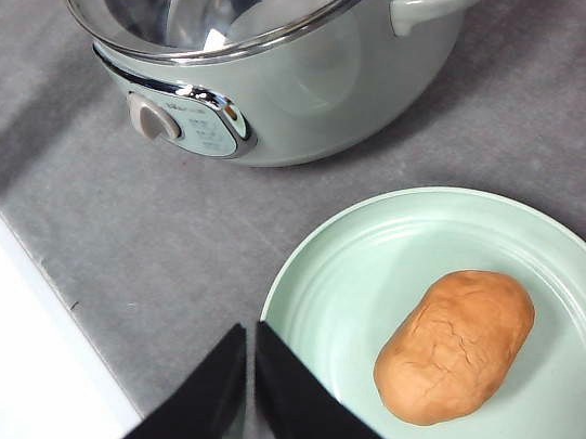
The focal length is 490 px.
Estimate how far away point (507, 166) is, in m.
0.31
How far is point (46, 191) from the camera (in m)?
0.44
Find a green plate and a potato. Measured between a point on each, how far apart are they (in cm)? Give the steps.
Green plate: pixel (349, 285), depth ≈ 31.1 cm
Potato: pixel (447, 359), depth ≈ 23.2 cm
Difference in the image plane ≈ 3.9 cm
Depth difference = 31.1 - 23.2 = 7.9 cm
Distance = √(difference in the image plane² + depth difference²) = √(3.9² + 7.9²) = 8.8 cm
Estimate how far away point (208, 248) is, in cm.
36.2
